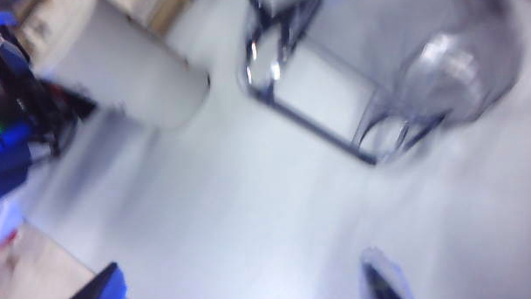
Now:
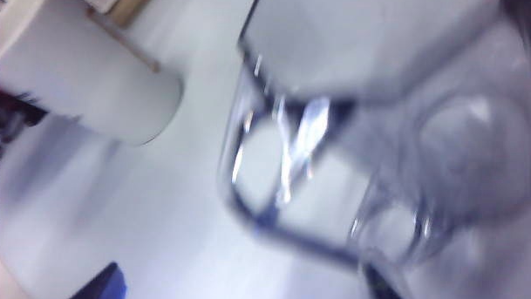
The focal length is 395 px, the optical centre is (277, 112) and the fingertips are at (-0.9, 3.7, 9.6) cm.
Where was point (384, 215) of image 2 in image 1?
[380, 126]
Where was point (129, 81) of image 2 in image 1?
[164, 74]
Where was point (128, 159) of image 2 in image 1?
[167, 145]
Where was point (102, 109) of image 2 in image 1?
[144, 96]
